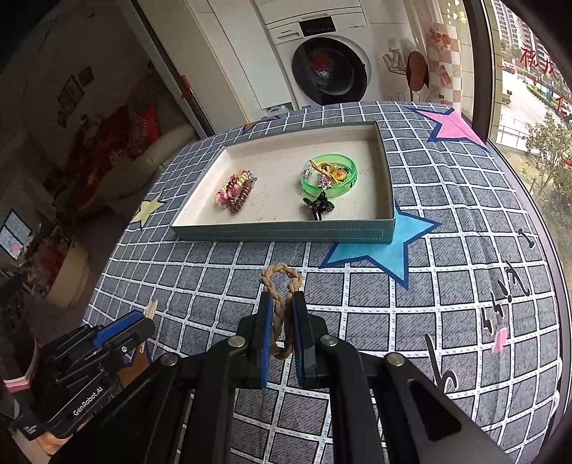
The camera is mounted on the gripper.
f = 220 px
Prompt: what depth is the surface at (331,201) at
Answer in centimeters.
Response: Approximately 26.0 centimeters.

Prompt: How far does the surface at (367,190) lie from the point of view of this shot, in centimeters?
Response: I'd say 25.1 centimeters.

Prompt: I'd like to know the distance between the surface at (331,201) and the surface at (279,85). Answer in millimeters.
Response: That's roughly 1406 millimeters.

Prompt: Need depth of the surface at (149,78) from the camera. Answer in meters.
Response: 1.267 meters from the camera.

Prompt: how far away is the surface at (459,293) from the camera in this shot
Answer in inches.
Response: 5.8 inches.

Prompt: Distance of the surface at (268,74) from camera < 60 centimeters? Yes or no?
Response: no

